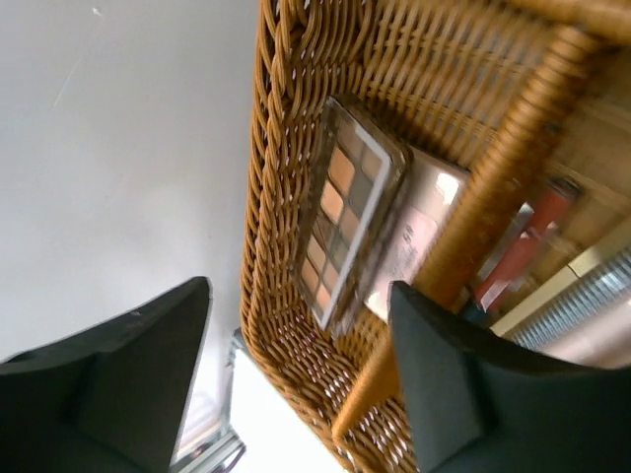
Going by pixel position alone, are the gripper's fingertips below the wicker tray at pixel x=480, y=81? Yes.
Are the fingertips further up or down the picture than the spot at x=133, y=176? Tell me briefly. The fingertips are further down in the picture.
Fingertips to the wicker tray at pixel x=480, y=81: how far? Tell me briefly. 10.9 centimetres from the fingertips.
